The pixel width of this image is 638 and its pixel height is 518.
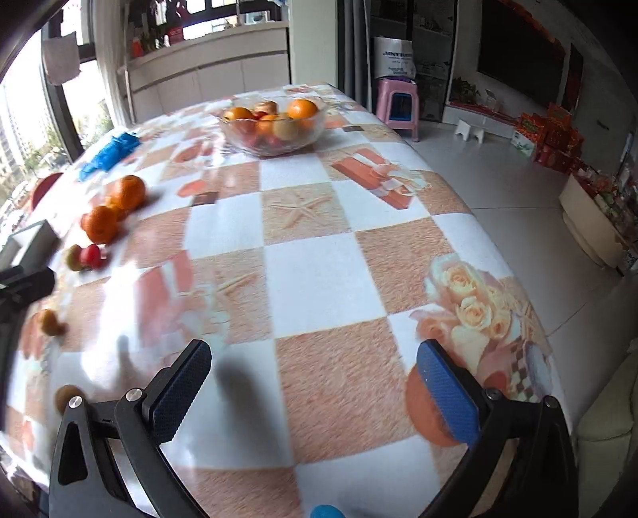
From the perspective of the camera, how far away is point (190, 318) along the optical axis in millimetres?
129

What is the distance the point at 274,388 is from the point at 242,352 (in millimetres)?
26

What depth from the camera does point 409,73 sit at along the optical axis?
1140 mm

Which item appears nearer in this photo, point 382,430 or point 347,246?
point 382,430

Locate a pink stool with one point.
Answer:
(399,108)

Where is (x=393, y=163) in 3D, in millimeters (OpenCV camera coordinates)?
(80, -109, 218)

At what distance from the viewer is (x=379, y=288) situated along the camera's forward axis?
0.454ft

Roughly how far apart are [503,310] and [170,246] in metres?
0.236

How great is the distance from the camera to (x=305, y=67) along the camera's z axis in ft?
3.489

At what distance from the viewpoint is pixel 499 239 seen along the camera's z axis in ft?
3.102

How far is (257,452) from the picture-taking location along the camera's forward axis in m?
0.087

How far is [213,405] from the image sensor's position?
100 millimetres

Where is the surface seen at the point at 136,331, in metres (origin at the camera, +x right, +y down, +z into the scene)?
(-0.111, 0.038, 0.122)

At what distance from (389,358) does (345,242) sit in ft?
0.264

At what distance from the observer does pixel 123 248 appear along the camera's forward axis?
166mm

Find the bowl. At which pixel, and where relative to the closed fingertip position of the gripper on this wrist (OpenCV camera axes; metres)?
(275, 126), offset (-0.036, -0.175, 0.071)

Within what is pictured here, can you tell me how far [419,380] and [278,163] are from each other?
0.739ft

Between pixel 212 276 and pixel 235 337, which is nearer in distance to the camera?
pixel 235 337

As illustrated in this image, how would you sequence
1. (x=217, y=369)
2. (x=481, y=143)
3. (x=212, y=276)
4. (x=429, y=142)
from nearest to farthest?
(x=217, y=369) < (x=212, y=276) < (x=429, y=142) < (x=481, y=143)
